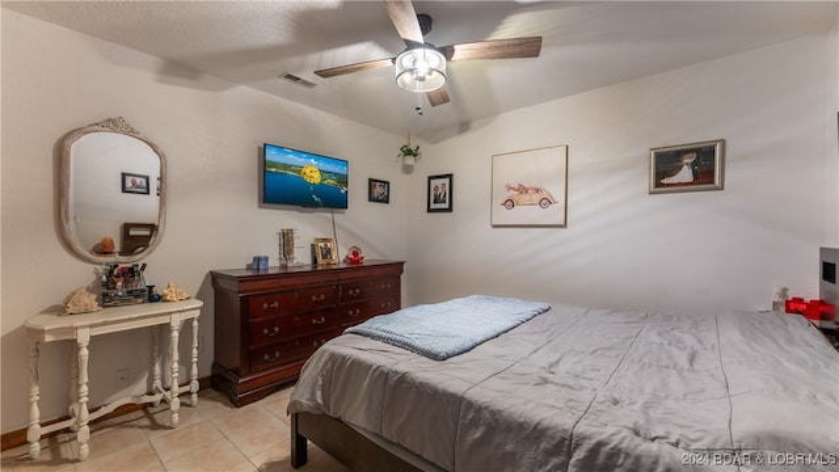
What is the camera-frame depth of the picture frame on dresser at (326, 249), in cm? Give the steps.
Opposite edges: (326, 237), (326, 264)
Physical size across the view ≈ 28.0 cm
Size in the image = 264 - 237 = 27 px
Focal length ≈ 330 px
Depth = focal length × physical size / size in the image = 330 × 28.0 / 27 = 342.2 cm
